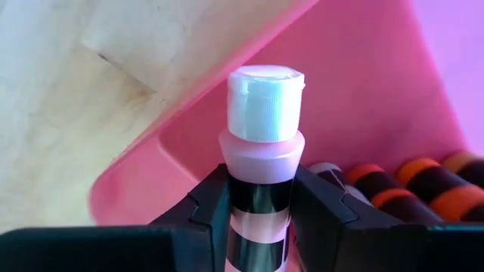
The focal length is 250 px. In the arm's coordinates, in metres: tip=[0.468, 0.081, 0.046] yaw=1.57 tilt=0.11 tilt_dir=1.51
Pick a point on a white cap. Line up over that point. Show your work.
White cap: pixel (266, 86)
Spot straight below the gripper: (264, 176)
Gap right in the picture ≈ -0.004 m
Gap up in the picture ≈ 0.042 m
Picture right, in the arm's axes = (cos(yaw), sin(yaw)) = (cos(1.57), sin(1.57)) = (0.001, 1.000)
Picture up, in the arm's axes = (-sin(yaw), cos(yaw)) = (-1.000, 0.001)
Move = gap right × picture right + gap up × picture up = -0.004 × (0.001, 1.000) + 0.042 × (-1.000, 0.001) = (-0.042, -0.004) m
New position = tip + move = (0.468, 0.081) + (-0.042, -0.004) = (0.426, 0.077) m
Length of the move = √((-0.042)² + (-0.004)²) = 0.042 m
Lined up before moving (within 0.02 m)? 0.042 ≥ 0.02, so no
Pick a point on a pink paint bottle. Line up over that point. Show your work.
Pink paint bottle: pixel (261, 139)
Spot straight below the gripper: (264, 176)
Gap right in the picture ≈ -0.005 m
Gap up in the picture ≈ 0.024 m
Picture right, in the arm's axes = (cos(yaw), sin(yaw)) = (cos(1.57), sin(1.57)) = (0.001, 1.000)
Picture up, in the arm's axes = (-sin(yaw), cos(yaw)) = (-1.000, 0.001)
Move = gap right × picture right + gap up × picture up = -0.005 × (0.001, 1.000) + 0.024 × (-1.000, 0.001) = (-0.024, -0.005) m
New position = tip + move = (0.468, 0.081) + (-0.024, -0.005) = (0.444, 0.076) m
Length of the move = √((-0.024)² + (-0.005)²) = 0.025 m
Lined up before moving (within 0.02 m)? 0.025 ≥ 0.02, so no
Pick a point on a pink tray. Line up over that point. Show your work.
Pink tray: pixel (376, 115)
Spot straight below the gripper: (264, 176)
Gap right in the picture ≈ 0.087 m
Gap up in the picture ≈ 0.009 m
Picture right, in the arm's axes = (cos(yaw), sin(yaw)) = (cos(1.57), sin(1.57)) = (0.001, 1.000)
Picture up, in the arm's axes = (-sin(yaw), cos(yaw)) = (-1.000, 0.001)
Move = gap right × picture right + gap up × picture up = 0.087 × (0.001, 1.000) + 0.009 × (-1.000, 0.001) = (-0.009, 0.087) m
New position = tip + move = (0.468, 0.081) + (-0.009, 0.087) = (0.459, 0.168) m
Length of the move = √((-0.009)² + 0.087²) = 0.087 m
Lined up before moving (within 0.02 m)? 0.087 ≥ 0.02, so no
